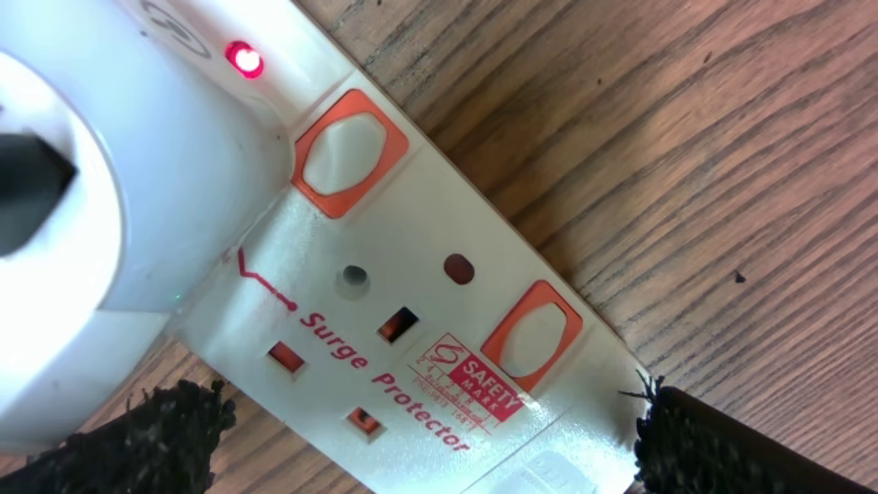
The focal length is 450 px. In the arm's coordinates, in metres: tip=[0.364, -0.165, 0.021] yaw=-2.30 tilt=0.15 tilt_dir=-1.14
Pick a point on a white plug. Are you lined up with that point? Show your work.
White plug: pixel (96, 206)
Spot straight below the gripper: (434, 406)
Offset right in the image ~ -0.038 m
Offset up in the image ~ 0.051 m
Image right, in the arm's axes = (cos(yaw), sin(yaw)) = (cos(-2.30), sin(-2.30)) = (-0.666, -0.746)
Image up, in the arm's axes = (-sin(yaw), cos(yaw)) = (0.746, -0.666)
Move = offset right * image right + offset up * image up = -0.038 * (-0.666, -0.746) + 0.051 * (0.746, -0.666) = (0.063, -0.006) m
Goal = tip + move = (0.364, -0.165) + (0.063, -0.006) = (0.427, -0.171) m
Distance to move = sqrt(0.063**2 + (-0.006)**2) = 0.063 m
Lined up (within 0.02 m)? 0.063 >= 0.02, so no
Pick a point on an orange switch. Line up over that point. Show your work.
Orange switch: pixel (350, 153)
Spot straight below the gripper: (434, 406)
Offset right in the image ~ -0.015 m
Offset up in the image ~ 0.053 m
Image right, in the arm's axes = (cos(yaw), sin(yaw)) = (cos(-2.30), sin(-2.30)) = (-0.666, -0.746)
Image up, in the arm's axes = (-sin(yaw), cos(yaw)) = (0.746, -0.666)
Move = offset right * image right + offset up * image up = -0.015 * (-0.666, -0.746) + 0.053 * (0.746, -0.666) = (0.050, -0.024) m
Goal = tip + move = (0.364, -0.165) + (0.050, -0.024) = (0.414, -0.189) m
Distance to move = sqrt(0.050**2 + (-0.024)**2) = 0.055 m
Already lined up (within 0.02 m)? 0.055 >= 0.02, so no
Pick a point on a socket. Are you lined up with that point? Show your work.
Socket: pixel (413, 323)
Spot straight below the gripper: (434, 406)
Offset right in the image ~ -0.004 m
Offset up in the image ~ 0.019 m
Image right, in the arm's axes = (cos(yaw), sin(yaw)) = (cos(-2.30), sin(-2.30)) = (-0.666, -0.746)
Image up, in the arm's axes = (-sin(yaw), cos(yaw)) = (0.746, -0.666)
Move = offset right * image right + offset up * image up = -0.004 * (-0.666, -0.746) + 0.019 * (0.746, -0.666) = (0.017, -0.010) m
Goal = tip + move = (0.364, -0.165) + (0.017, -0.010) = (0.381, -0.175) m
Distance to move = sqrt(0.017**2 + (-0.010)**2) = 0.01972 m
Lined up (within 0.02 m)? 0.01972 < 0.02, so yes
